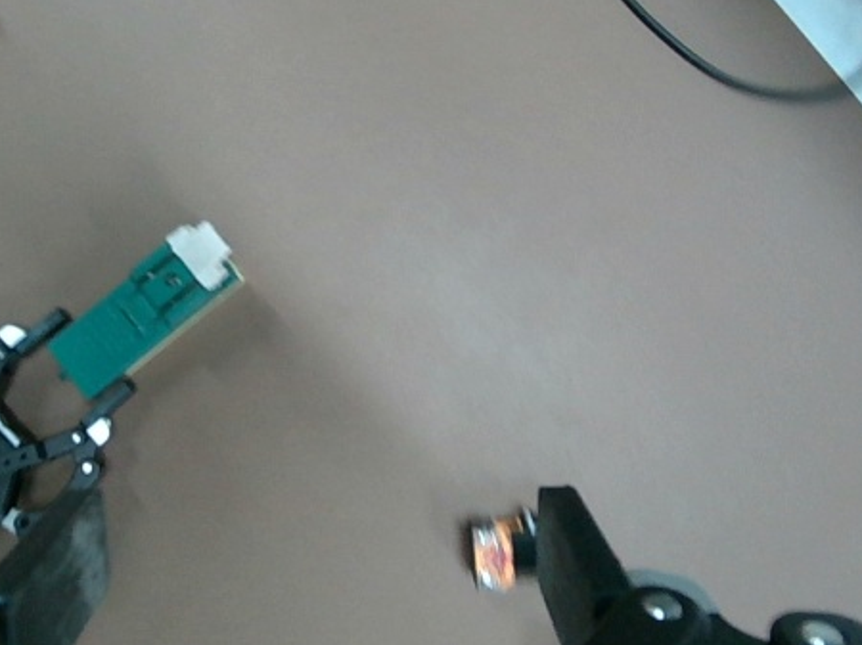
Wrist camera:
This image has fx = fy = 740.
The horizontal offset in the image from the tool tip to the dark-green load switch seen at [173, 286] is 107 mm left.
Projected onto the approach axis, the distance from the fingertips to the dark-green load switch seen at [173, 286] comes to 288 mm.
